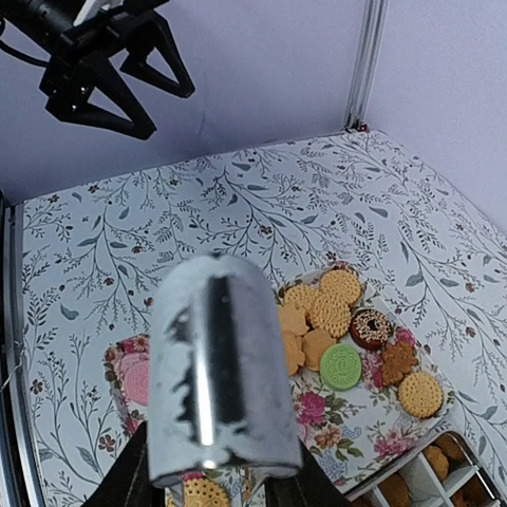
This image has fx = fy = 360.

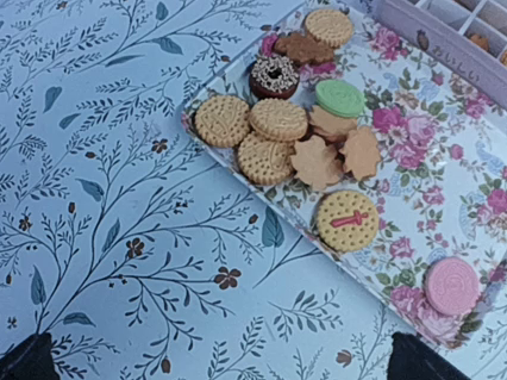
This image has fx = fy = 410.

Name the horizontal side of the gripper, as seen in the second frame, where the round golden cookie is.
right
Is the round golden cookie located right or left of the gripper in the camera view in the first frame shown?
right
